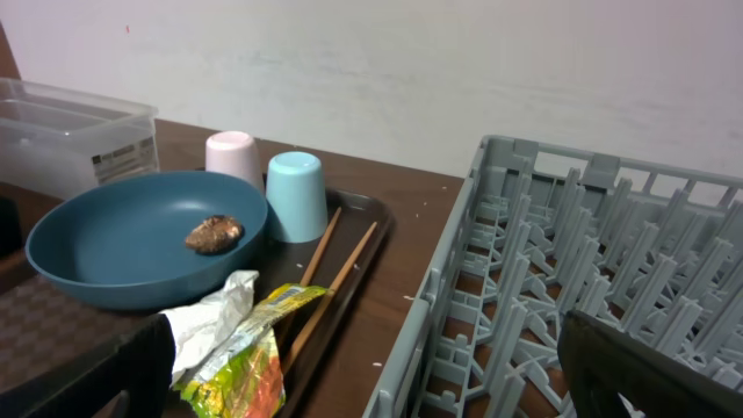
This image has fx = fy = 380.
Query: If the frame stays fixed, which way must the picture move to put the white tissue in the centre, right or left?
1. right
2. left
Result: 1
Query: To tap the white tissue on the edge nearest to the gripper, which edge should the gripper aim for, right or left as seen by the camera?
1. right
2. left
Result: 1
Query: Moving the large dark blue plate at (107, 249) away from the photo's centre by pulling: which side is the puller on, left or right?
1. right
2. left
Result: 2
